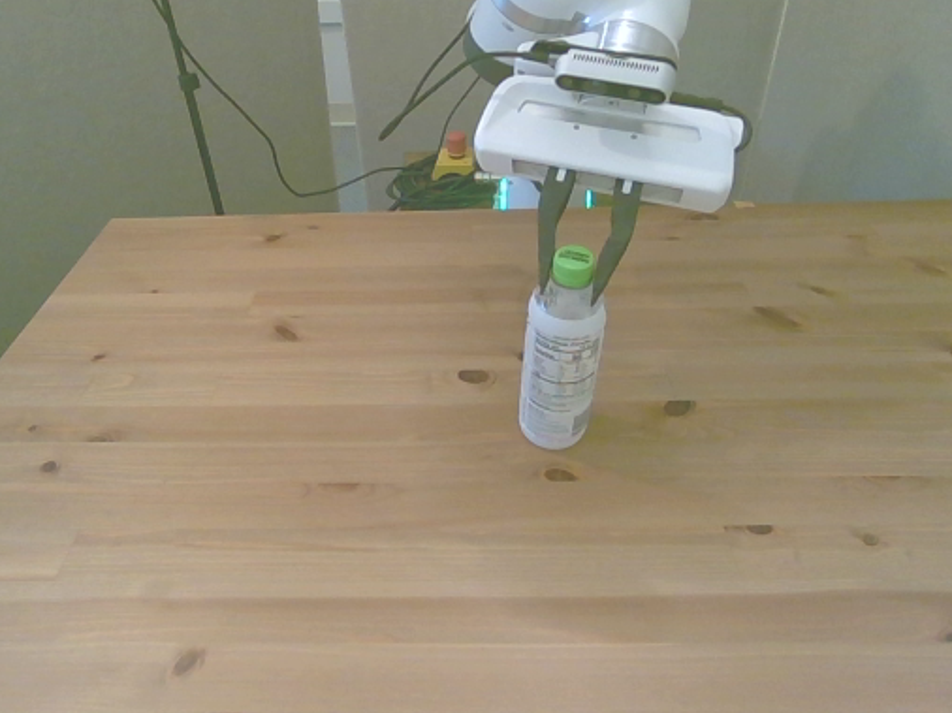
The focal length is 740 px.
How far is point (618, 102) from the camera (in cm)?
57.8
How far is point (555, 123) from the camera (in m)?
0.59
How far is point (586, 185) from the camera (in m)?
0.59
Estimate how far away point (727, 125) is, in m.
0.56
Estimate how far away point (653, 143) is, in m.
0.57
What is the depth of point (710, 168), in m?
0.55
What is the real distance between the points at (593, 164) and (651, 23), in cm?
12.9
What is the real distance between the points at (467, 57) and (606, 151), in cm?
20.8
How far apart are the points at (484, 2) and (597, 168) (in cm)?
19.6
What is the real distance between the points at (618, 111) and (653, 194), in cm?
7.1
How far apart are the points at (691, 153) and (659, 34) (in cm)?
10.5
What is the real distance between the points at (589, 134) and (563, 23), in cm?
11.2
